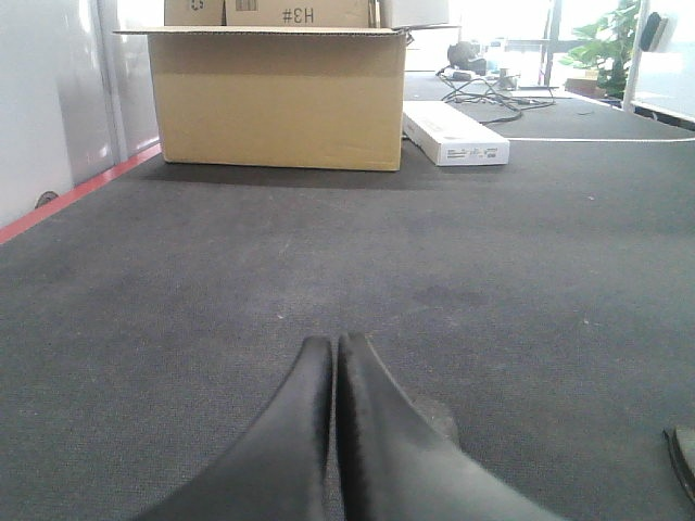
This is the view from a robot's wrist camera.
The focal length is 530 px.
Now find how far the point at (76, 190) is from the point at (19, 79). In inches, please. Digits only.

7.2

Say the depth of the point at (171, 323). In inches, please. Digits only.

19.2

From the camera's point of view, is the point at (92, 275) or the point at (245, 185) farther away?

point at (245, 185)

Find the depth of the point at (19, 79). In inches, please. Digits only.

31.2

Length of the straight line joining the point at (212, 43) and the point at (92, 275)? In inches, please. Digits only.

20.5

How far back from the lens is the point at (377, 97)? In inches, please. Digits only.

37.1

